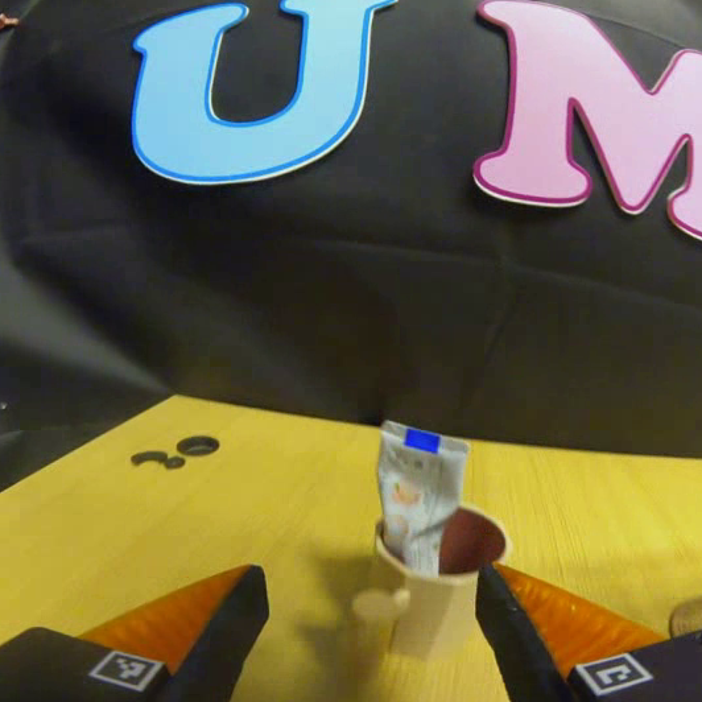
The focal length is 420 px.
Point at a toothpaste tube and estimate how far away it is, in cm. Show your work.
Location: (422, 458)
Edges: (380, 492), (457, 506)
Span in the image = sqrt((457 - 380)^2 + (506 - 492)^2) = 78 px
True span ≈ 4.0 cm
Depth = focal length * true span / span in the image = 420 * 4.0 / 78 = 21.5 cm
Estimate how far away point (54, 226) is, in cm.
44.0
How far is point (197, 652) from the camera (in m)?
0.081
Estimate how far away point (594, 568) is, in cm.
29.2
